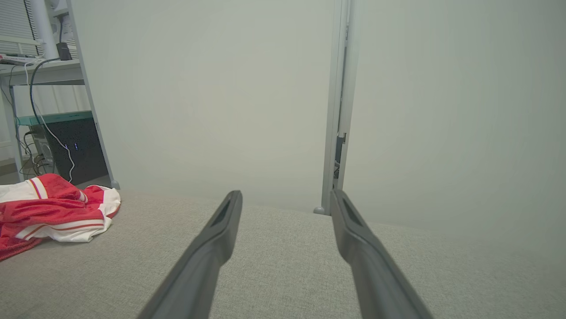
Query: At what distance from the camera does the garment appear, in centimeters? A rough figure will do. Reply in plain English.
Result: I'd say 34 centimetres.
Query: Figure out whether the surface at (70,191) or the surface at (353,20) is nearer the camera. Reply in plain English.
Result: It's the surface at (70,191).
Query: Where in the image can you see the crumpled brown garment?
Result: I can't spot any crumpled brown garment.
Query: Does the surface at (101,101) appear deeper in the image than the surface at (283,218)? True or false?
Result: true
Query: Does the gap between the lens and the dark box exceed 320 centimetres? True or false?
Result: false
